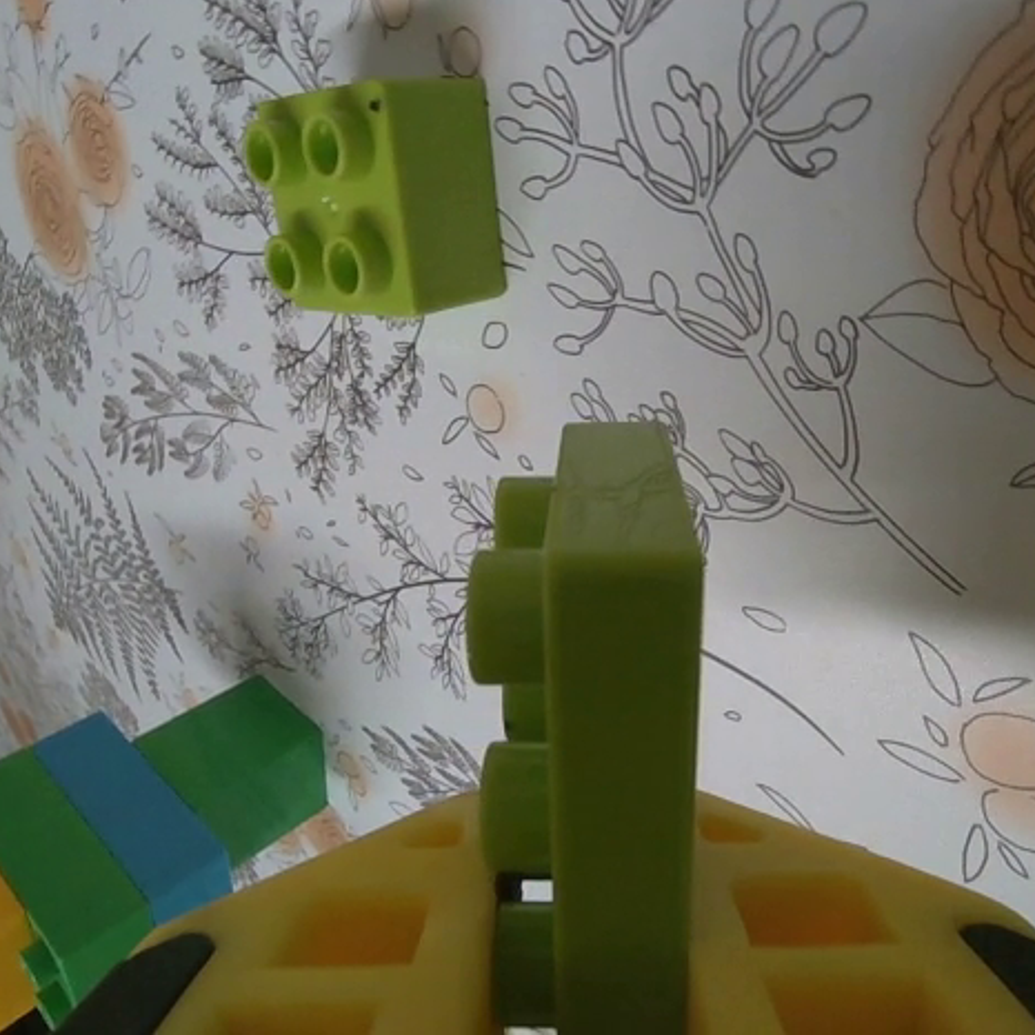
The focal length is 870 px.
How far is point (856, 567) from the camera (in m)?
0.11
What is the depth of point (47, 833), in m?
0.20
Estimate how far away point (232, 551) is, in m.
0.24
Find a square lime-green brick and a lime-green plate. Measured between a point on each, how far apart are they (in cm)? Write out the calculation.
Square lime-green brick: pixel (378, 196), depth ~ 11.9 cm
Lime-green plate: pixel (622, 702), depth ~ 5.5 cm
Gap across the image ~ 6.2 cm
Depth gap = 11.9 - 5.5 = 6.4 cm
Distance = sqrt(gap across the image**2 + depth gap**2) = sqrt(6.2**2 + 6.4**2) = 8.9 cm
